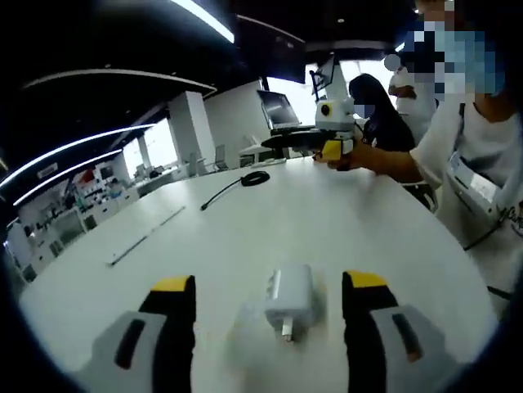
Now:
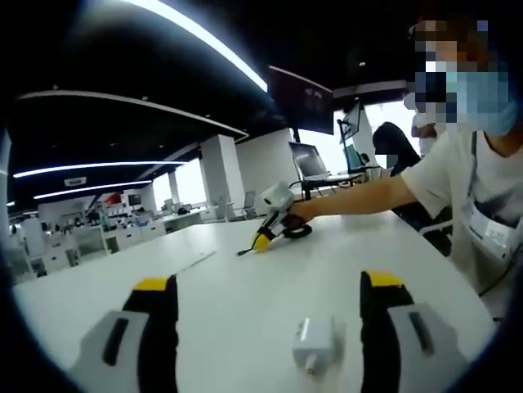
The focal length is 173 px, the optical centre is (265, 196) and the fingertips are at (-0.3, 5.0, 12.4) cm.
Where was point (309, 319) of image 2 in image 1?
[281, 271]
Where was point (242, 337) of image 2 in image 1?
[213, 296]
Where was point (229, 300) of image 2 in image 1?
[199, 255]
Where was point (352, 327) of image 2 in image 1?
[332, 280]
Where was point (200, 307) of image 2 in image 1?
[171, 266]
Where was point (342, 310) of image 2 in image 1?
[321, 263]
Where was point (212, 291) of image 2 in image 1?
[183, 247]
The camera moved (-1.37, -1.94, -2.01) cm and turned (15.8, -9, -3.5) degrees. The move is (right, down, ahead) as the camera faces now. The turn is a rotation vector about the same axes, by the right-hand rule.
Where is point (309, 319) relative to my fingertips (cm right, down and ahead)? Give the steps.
Same point in image 1: (281, 271)
Lens distortion: too large to triangulate
Estimated depth ≈ 13.6 cm
Right of the camera ≈ 4.3 cm
Down from the camera ≈ 12.3 cm
Offset = (right, down, depth) - fingertips = (4.3, 12.3, 13.6) - (-0.3, 5.0, 12.4) = (4.6, 7.3, 1.2) cm
Between the fingers? no
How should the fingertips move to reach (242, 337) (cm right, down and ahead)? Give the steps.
Same point in image 1: (213, 296)
Lens distortion: too large to triangulate
Estimated depth ≈ 15.5 cm
Right of the camera ≈ -2.8 cm
Down from the camera ≈ 17.0 cm
Offset = (right, down, depth) - fingertips = (-2.8, 17.0, 15.5) - (-0.3, 5.0, 12.4) = (-2.5, 12.0, 3.1) cm
Between the fingers? no
